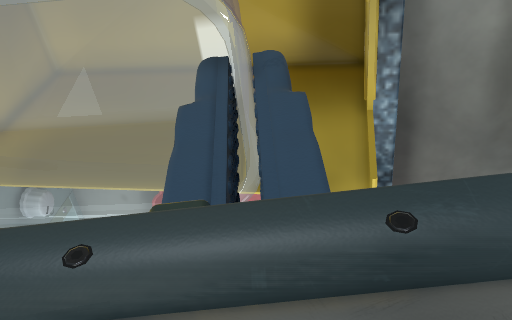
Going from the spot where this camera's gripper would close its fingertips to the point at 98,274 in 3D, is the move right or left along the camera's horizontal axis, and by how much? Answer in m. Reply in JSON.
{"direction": "left", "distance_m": 0.019}

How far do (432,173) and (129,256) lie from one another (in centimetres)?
124.3

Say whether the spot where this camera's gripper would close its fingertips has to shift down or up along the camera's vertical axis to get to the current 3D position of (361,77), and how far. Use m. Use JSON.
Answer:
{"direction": "up", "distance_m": 0.023}

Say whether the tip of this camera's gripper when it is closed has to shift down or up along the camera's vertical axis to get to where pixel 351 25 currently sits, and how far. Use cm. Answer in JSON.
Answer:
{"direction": "up", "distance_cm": 5.5}

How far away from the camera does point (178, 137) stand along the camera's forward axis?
0.120 meters

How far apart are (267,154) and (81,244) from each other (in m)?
0.049

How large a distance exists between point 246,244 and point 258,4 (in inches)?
9.67

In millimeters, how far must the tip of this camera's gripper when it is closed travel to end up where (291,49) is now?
154

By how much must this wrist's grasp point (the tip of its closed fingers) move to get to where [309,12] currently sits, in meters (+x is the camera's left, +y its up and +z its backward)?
(-0.037, 0.063, -0.128)

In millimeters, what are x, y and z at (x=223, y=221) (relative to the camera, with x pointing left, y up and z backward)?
(5, -10, -76)

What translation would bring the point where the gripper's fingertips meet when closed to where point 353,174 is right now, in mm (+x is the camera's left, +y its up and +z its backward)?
(-50, -34, -62)

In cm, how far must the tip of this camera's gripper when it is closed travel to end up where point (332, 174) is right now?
8.3

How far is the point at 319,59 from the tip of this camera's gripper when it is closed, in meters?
0.158

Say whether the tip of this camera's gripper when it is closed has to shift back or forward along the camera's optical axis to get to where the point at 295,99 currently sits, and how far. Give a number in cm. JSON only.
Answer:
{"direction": "back", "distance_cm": 3.4}

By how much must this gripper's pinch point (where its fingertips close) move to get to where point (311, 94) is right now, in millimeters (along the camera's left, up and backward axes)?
(-37, 12, -121)

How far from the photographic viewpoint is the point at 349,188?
21.7 cm

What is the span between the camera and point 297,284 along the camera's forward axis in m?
0.065

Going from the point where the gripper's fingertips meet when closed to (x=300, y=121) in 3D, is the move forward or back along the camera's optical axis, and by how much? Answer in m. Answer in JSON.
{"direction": "back", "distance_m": 0.042}

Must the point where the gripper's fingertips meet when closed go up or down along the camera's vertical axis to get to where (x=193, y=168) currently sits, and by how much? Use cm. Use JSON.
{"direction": "down", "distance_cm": 2.9}

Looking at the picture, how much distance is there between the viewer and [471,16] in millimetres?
958
